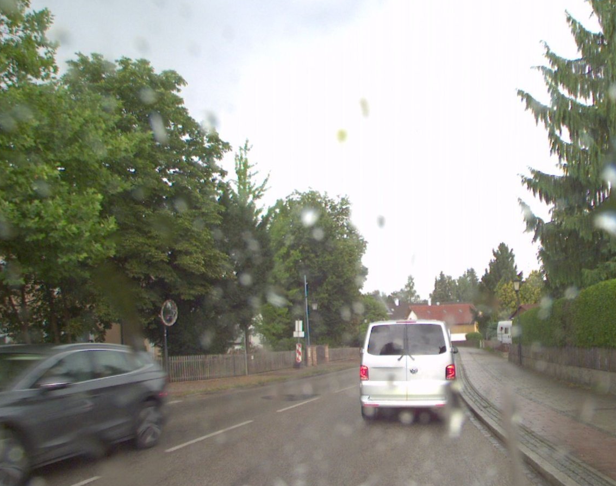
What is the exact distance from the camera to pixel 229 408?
1241 cm

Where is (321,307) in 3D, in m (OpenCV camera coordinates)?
(1.08, 4.78, 39.46)

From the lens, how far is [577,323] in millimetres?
13693

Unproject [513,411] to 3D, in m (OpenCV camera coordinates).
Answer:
(3.93, 3.15, 9.40)

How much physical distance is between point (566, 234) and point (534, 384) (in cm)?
559

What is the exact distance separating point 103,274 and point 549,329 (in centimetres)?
1494

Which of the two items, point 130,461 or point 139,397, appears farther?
point 139,397

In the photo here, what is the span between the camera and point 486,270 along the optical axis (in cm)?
5479

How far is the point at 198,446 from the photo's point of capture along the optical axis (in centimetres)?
784

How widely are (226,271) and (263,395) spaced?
7.28m

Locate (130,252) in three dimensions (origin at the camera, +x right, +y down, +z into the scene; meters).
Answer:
(-5.62, 0.38, 17.57)

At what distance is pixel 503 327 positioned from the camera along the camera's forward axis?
143 feet

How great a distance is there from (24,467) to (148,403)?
2.39m

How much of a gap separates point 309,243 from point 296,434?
110ft

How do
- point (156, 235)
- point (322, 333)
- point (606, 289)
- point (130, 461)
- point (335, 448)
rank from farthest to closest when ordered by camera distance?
point (322, 333), point (156, 235), point (606, 289), point (335, 448), point (130, 461)

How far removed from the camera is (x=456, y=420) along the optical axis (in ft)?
29.7

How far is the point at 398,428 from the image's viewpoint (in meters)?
8.98

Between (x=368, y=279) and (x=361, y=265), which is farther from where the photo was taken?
(x=368, y=279)

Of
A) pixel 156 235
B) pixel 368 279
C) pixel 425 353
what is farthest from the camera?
pixel 368 279

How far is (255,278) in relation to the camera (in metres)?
22.5

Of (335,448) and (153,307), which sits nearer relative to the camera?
(335,448)

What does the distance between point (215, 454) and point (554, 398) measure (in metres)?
7.79

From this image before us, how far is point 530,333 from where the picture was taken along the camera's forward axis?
20.9 meters
